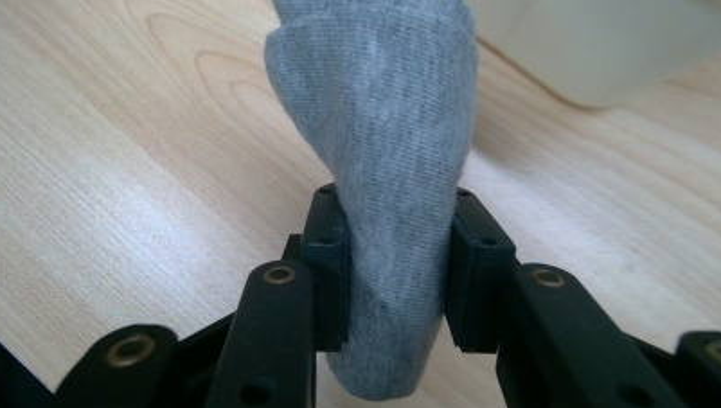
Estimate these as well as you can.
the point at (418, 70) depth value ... 71 millimetres
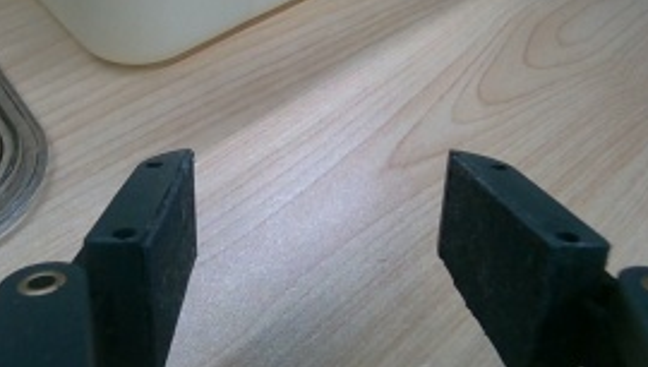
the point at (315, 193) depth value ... 154 millimetres
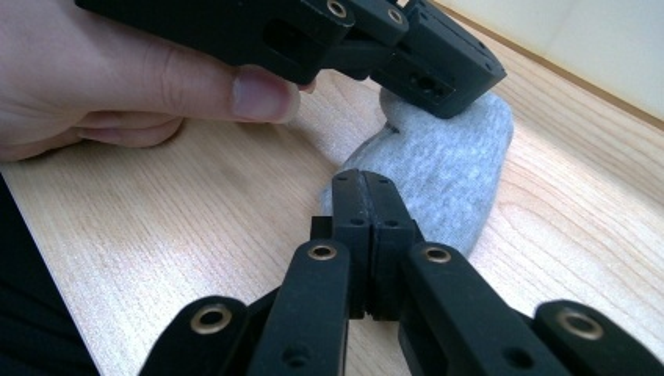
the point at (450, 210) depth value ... 94 millimetres
